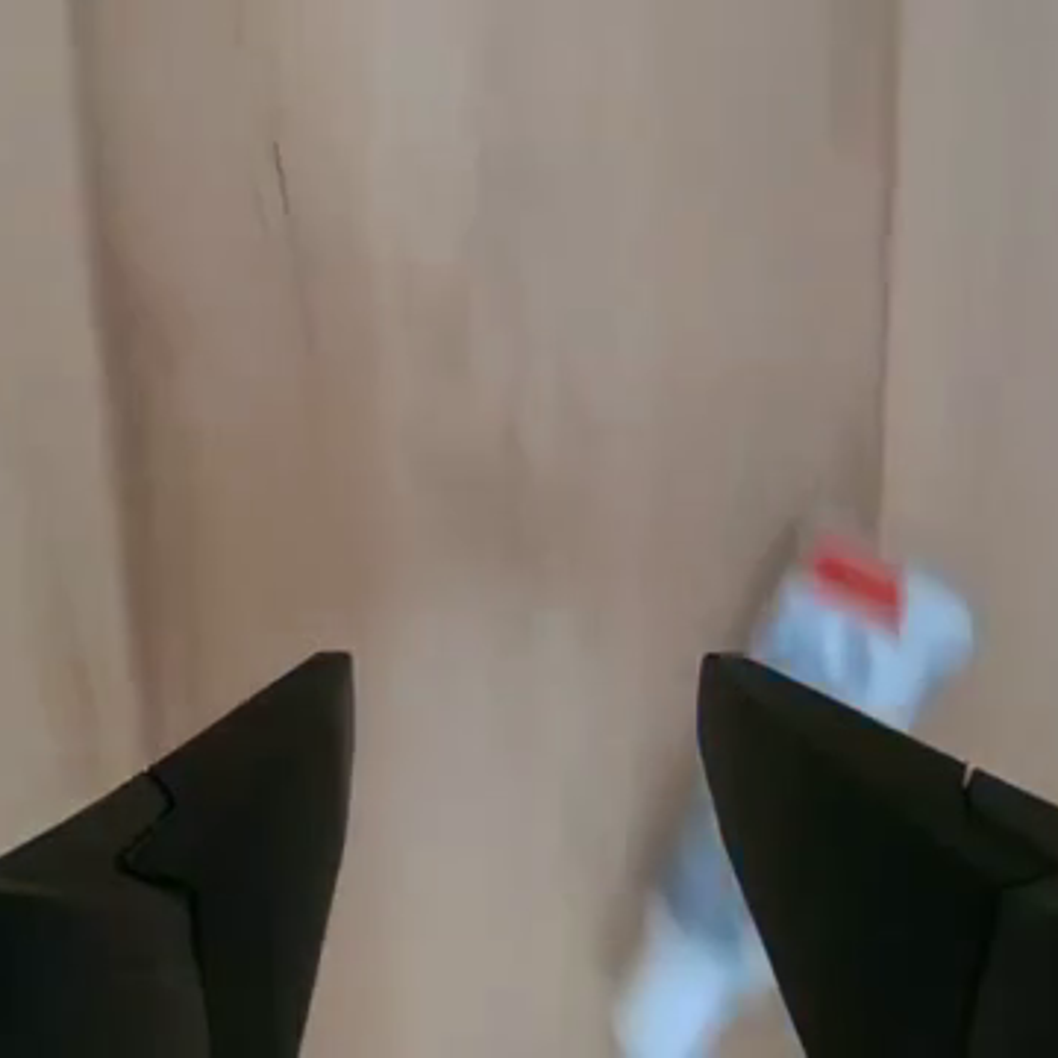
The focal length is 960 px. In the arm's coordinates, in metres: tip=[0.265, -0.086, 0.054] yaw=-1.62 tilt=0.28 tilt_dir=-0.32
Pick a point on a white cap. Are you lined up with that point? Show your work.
White cap: at (689, 985)
Spot straight below the gripper: (476, 613)
Gap right in the picture ≈ 0.037 m
Gap up in the picture ≈ -0.066 m
Picture right, in the arm's axes = (cos(yaw), sin(yaw)) = (cos(-1.62), sin(-1.62)) = (-0.049, -0.999)
Picture up, in the arm's axes = (-sin(yaw), cos(yaw)) = (0.999, -0.049)
Move = gap right · picture right + gap up · picture up = 0.037 · (-0.049, -0.999) + (-0.066) · (0.999, -0.049) = (-0.068, -0.034) m
Target = tip + move = (0.265, -0.086) + (-0.068, -0.034) = (0.197, -0.120) m
Distance to move = √((-0.068)² + (-0.034)²) = 0.076 m
Lined up (within 0.02 m)? 0.076 ≥ 0.02, so no
